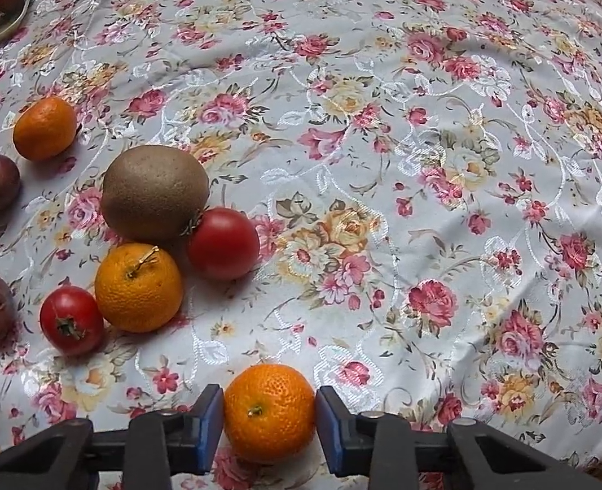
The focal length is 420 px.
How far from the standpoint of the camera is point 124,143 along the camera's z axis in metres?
0.235

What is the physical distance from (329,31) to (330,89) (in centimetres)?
5.8

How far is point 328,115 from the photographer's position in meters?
0.245

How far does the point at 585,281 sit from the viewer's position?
0.697ft

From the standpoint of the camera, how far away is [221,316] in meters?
0.194

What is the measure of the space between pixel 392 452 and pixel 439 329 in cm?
13.7

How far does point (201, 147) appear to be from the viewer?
0.769 feet

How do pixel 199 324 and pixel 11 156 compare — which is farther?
pixel 11 156

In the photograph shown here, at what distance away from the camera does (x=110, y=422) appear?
6.40 inches

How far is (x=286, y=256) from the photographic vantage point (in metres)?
0.211

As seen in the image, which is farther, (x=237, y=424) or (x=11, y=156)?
(x=11, y=156)

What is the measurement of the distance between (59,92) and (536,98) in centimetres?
34.2

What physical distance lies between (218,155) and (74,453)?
189mm

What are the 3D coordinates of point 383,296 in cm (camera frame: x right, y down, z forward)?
(4.1, 2.5, 20.3)

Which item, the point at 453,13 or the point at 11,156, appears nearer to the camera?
the point at 11,156

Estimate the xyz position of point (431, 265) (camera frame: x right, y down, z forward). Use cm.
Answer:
(6.8, 1.0, 21.2)

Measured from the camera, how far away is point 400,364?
0.609 ft

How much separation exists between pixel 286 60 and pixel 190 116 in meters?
0.074

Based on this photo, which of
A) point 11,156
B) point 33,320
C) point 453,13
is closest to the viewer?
point 33,320

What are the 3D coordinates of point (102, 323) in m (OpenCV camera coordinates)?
(-0.093, 0.035, 0.180)

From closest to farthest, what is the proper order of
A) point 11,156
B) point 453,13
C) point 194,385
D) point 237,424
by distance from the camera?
point 237,424
point 194,385
point 11,156
point 453,13

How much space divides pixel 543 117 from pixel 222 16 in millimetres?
243

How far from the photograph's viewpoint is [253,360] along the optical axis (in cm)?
18.0
